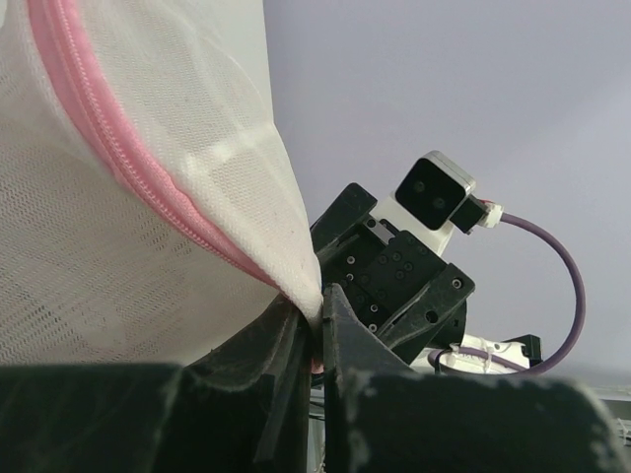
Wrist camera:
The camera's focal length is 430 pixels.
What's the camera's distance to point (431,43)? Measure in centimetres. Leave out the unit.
71.7
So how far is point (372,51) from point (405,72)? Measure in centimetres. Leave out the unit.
7.0
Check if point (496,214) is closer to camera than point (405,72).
Yes
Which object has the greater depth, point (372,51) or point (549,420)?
point (372,51)
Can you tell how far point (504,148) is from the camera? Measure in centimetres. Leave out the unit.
72.4
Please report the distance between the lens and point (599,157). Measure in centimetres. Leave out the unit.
69.1
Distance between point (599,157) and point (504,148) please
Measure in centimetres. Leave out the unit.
15.4
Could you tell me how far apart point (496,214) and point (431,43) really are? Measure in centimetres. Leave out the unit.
51.7
